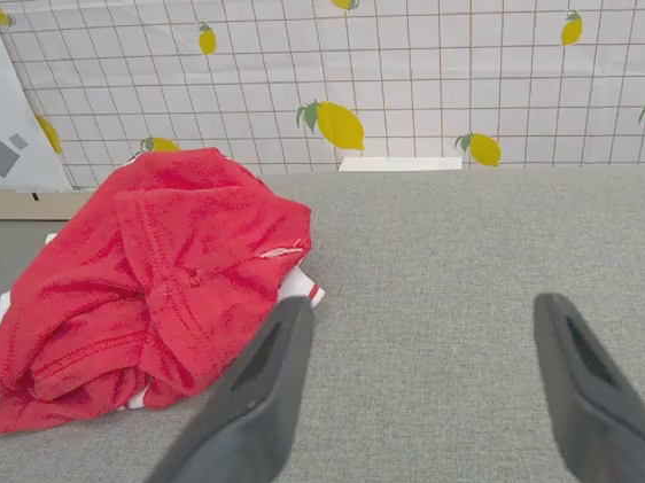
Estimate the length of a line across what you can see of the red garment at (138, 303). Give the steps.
True size ≈ 17.4 cm
Edge pixels: (32, 428), (250, 173)
Size in the image = √((250 − 32)² + (428 − 173)²) = 335 px
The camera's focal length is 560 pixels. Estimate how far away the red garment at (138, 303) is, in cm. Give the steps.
Depth = focal length × true size / size in the image = 560 × 17.4 / 335 = 29.1 cm
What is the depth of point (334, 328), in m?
0.32
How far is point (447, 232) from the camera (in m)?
0.39
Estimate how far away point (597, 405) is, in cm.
8.0
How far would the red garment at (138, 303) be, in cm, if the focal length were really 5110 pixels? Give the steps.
Depth = focal length × true size / size in the image = 5110 × 17.4 / 335 = 265.4 cm
